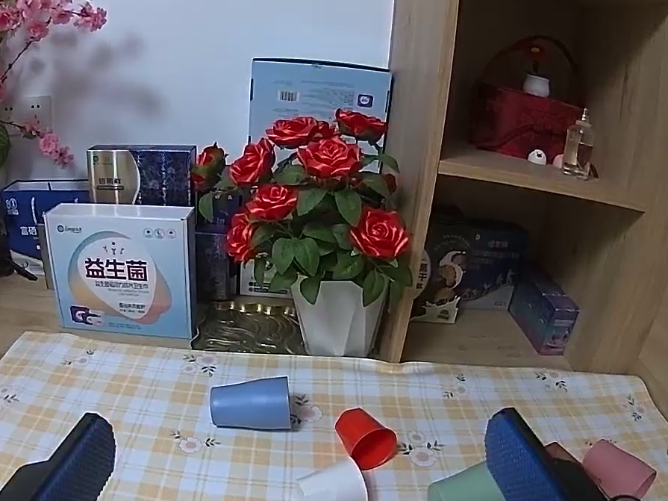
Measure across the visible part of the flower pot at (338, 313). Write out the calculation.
Real span ≈ 13.4 cm
Opposite edges: (299, 317), (380, 319)
Span in pixels = √((380 - 299)² + (319 - 317)²) = 81 px
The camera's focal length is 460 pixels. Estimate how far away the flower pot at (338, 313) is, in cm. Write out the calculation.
Depth = focal length × real span / span in pixels = 460 × 13.4 / 81 = 76.1 cm
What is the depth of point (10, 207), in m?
0.926
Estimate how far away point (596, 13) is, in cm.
69.0
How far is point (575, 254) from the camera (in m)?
0.848
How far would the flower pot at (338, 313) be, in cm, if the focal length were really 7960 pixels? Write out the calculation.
Depth = focal length × real span / span in pixels = 7960 × 13.4 / 81 = 1316.8 cm
